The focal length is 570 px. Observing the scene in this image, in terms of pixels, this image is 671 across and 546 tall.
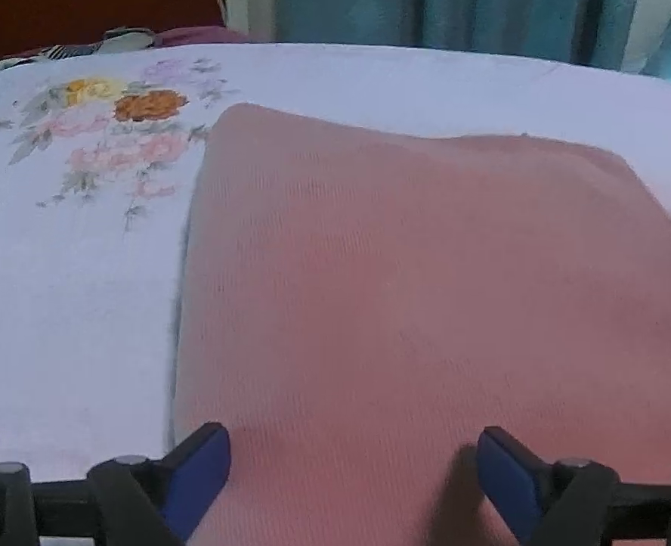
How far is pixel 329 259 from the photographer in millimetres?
213

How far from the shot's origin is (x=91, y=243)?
11.00 inches

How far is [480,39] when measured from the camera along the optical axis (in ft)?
4.16

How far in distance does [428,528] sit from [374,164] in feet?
0.56

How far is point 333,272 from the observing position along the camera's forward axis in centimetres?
20.9

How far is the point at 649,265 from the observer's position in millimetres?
234

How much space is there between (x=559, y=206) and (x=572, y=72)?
1.068 feet

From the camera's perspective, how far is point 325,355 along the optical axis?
0.604ft

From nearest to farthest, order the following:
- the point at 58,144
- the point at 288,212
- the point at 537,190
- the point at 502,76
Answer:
the point at 288,212 → the point at 537,190 → the point at 58,144 → the point at 502,76

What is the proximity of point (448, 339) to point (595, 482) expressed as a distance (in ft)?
0.35

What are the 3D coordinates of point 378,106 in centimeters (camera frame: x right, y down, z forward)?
(3.2, -12.8, 41.8)

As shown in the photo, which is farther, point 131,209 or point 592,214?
point 131,209

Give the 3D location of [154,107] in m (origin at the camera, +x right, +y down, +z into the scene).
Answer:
(-0.142, -0.130, 0.413)

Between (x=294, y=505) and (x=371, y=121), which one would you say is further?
(x=371, y=121)

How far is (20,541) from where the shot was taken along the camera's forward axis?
65mm

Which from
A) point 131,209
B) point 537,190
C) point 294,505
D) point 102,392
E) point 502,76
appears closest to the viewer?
point 294,505

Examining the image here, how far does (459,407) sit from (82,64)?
1.665 feet

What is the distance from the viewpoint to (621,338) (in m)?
0.20

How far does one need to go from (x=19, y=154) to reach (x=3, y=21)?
1277 millimetres

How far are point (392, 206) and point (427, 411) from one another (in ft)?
0.32

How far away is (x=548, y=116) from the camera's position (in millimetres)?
421

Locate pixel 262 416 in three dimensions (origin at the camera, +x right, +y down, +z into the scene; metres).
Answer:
(-0.023, 0.044, 0.169)

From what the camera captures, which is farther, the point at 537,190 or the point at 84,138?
the point at 84,138
